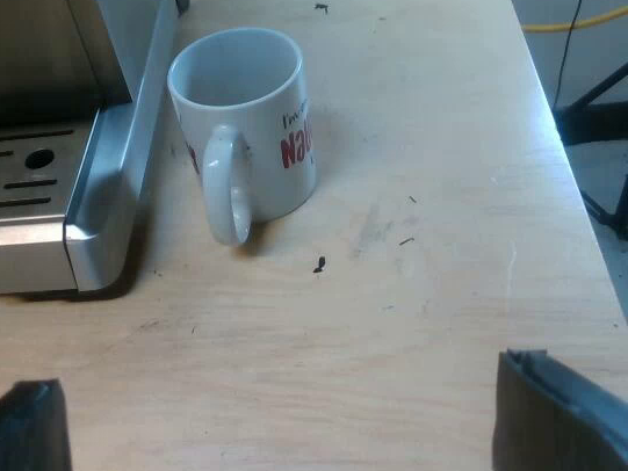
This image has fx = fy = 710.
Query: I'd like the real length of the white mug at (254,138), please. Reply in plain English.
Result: Roughly 4.8 inches.
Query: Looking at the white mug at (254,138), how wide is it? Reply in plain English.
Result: Looks like 3.0 inches.
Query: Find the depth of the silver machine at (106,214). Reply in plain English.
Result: 16.5 inches or so.
